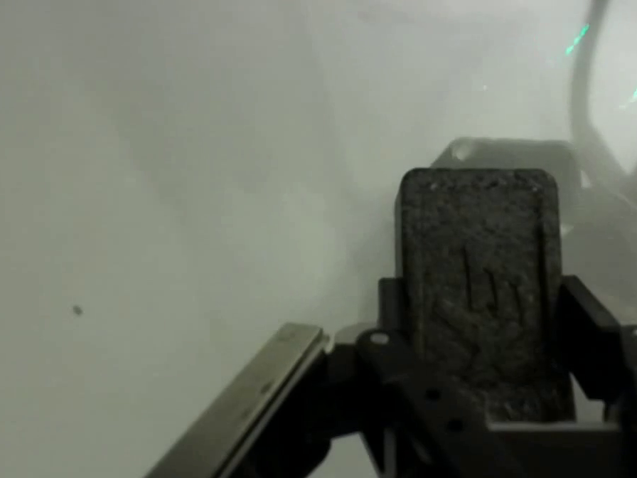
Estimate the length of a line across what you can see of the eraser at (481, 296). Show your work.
Physical span ~ 7.7 cm
Edges: (472, 168), (491, 415)
Apparent span = sqrt((491 - 472)**2 + (415 - 168)**2) = 248 px
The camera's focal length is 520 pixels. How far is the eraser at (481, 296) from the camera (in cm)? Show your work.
Distance = focal length * physical span / apparent span = 520 * 7.7 / 248 = 16.1 cm
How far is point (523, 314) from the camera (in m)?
0.158
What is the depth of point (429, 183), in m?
0.168
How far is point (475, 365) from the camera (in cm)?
15.3
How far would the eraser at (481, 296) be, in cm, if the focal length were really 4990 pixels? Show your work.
Distance = focal length * physical span / apparent span = 4990 * 7.7 / 248 = 154.9 cm
